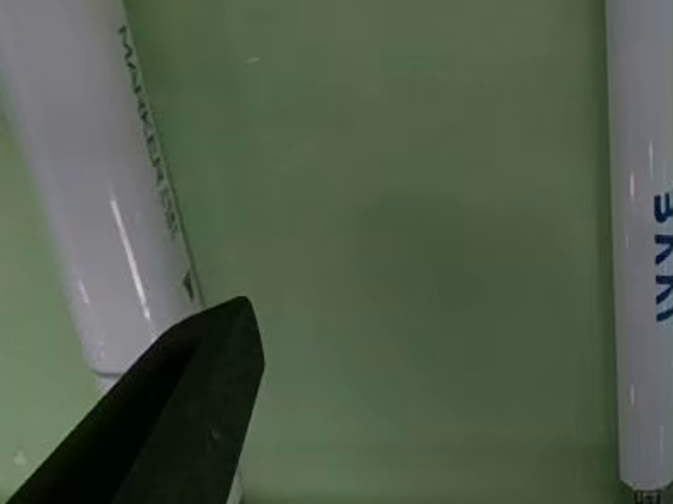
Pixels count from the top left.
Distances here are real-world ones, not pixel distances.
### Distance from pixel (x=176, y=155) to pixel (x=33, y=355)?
1.7 in.

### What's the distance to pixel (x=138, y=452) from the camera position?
3.9 in.

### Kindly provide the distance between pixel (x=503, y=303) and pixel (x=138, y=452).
3.2 in.

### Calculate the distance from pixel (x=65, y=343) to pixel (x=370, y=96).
2.6 in.

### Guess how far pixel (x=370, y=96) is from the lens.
6.2 in.

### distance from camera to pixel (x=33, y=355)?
7.4 in.

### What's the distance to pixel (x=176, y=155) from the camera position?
6.6 in.

